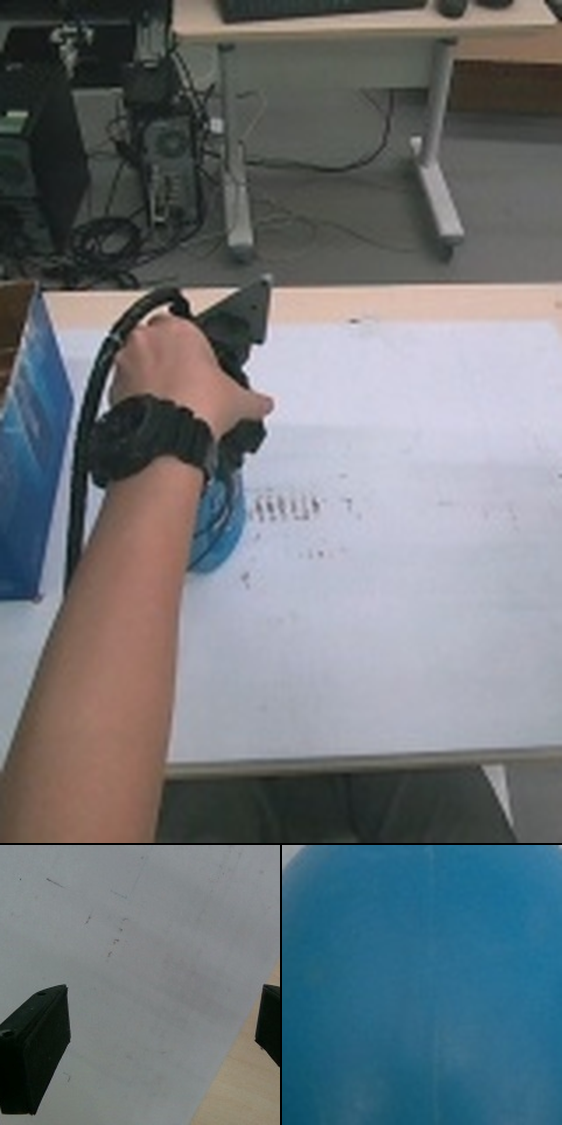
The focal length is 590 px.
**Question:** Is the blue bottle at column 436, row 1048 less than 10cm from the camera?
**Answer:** Yes.

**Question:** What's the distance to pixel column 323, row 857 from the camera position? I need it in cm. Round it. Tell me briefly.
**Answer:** I'd say 9cm.

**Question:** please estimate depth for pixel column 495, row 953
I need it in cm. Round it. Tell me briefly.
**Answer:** It's roughly 8cm from the lens.

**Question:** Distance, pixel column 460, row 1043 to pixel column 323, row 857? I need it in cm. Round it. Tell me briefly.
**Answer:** Close to 4cm.

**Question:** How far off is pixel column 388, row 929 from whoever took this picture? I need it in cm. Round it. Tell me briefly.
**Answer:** That's 8cm.

